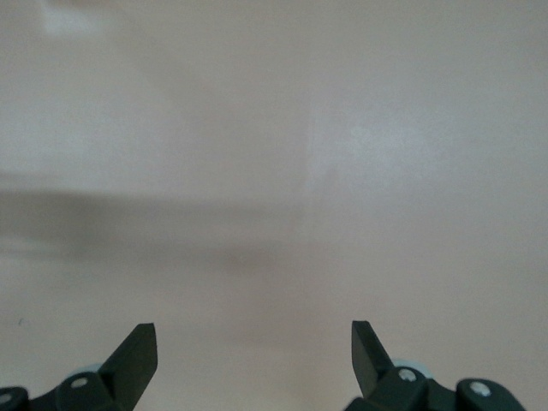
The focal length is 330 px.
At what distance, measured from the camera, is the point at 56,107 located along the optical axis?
646 millimetres

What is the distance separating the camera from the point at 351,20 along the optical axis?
568 millimetres

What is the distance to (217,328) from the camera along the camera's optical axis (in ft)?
2.145

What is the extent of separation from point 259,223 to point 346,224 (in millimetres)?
160

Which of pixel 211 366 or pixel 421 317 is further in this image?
pixel 211 366

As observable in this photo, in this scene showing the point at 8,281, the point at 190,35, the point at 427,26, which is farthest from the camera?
the point at 8,281

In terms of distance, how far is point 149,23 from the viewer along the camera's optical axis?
1.995 feet

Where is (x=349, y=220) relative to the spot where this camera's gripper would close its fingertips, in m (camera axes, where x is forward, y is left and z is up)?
(0.440, -0.145, 0.035)

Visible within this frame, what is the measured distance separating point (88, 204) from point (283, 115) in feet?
1.395

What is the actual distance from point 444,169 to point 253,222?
0.353 m

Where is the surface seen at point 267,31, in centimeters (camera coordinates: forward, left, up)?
(58.6, 1.5, 31.2)

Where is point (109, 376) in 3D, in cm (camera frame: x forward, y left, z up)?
(11.4, 5.8, -5.9)

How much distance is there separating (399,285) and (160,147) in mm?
516

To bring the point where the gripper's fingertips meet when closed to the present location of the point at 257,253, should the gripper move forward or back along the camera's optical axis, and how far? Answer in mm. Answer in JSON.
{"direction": "forward", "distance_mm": 466}

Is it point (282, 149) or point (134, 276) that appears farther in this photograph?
point (134, 276)

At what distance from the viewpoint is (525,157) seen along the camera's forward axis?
55.8 centimetres

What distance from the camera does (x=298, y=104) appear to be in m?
0.593

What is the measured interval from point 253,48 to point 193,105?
5.92 inches

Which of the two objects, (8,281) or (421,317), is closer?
(421,317)

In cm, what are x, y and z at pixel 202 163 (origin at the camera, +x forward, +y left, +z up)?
(62.4, 13.9, 8.2)

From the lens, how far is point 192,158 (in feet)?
2.052

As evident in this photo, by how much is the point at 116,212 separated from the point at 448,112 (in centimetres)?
64.3

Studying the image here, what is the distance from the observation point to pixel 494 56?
21.57 inches

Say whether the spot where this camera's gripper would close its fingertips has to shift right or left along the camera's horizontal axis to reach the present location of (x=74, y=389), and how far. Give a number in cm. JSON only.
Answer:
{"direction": "left", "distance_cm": 5.0}

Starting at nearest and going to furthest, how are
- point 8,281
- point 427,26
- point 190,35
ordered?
1. point 427,26
2. point 190,35
3. point 8,281

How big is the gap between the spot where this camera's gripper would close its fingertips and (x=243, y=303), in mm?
498

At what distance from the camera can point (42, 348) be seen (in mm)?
704
